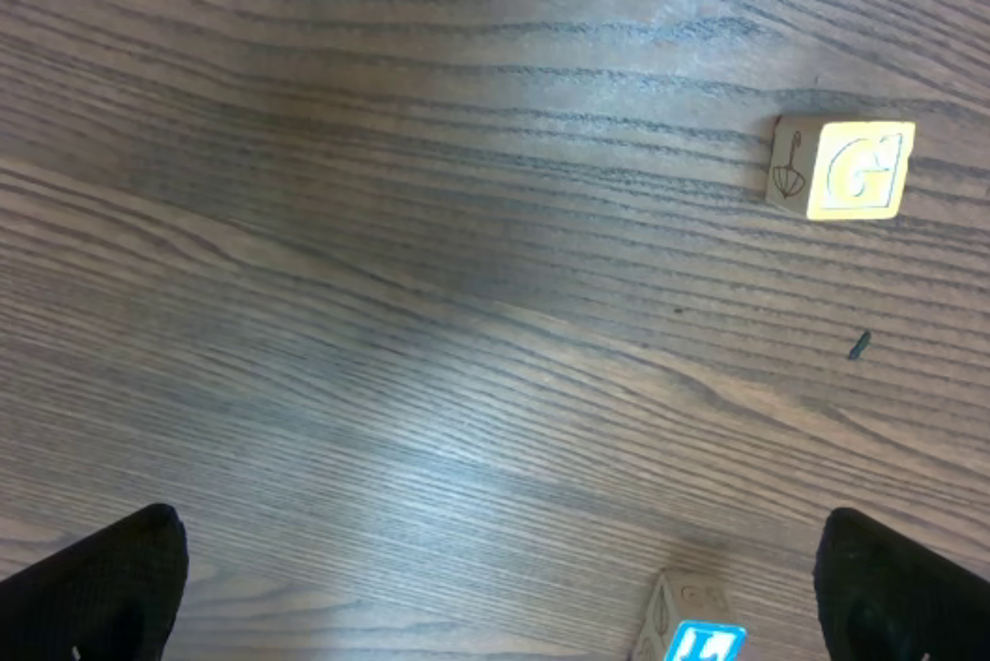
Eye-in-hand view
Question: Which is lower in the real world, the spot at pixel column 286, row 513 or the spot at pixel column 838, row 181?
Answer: the spot at pixel column 286, row 513

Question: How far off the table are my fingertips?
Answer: 14.6 cm

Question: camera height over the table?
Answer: 22.2 cm

